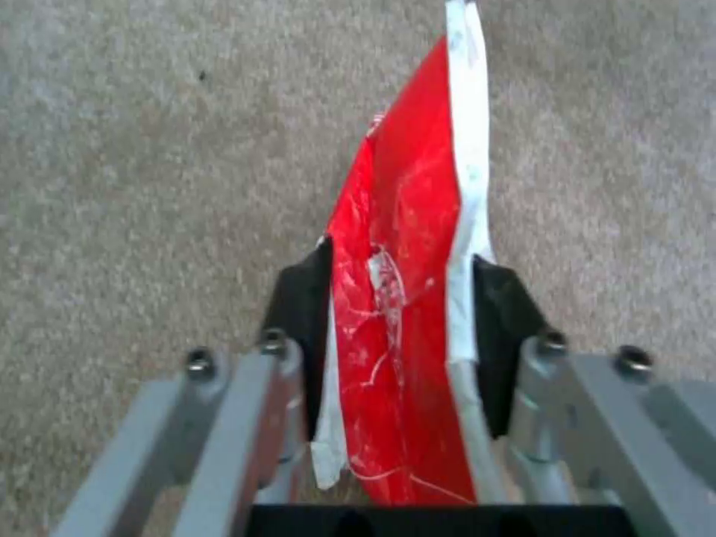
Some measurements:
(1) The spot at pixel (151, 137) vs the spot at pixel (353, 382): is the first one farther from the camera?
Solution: yep
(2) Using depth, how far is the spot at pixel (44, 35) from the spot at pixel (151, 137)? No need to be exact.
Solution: approximately 6 cm
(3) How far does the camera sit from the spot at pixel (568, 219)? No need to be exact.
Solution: approximately 20 cm
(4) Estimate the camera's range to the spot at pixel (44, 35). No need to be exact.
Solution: approximately 16 cm
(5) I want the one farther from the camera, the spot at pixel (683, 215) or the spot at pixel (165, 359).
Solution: the spot at pixel (683, 215)
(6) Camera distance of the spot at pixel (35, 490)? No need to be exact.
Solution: approximately 13 cm
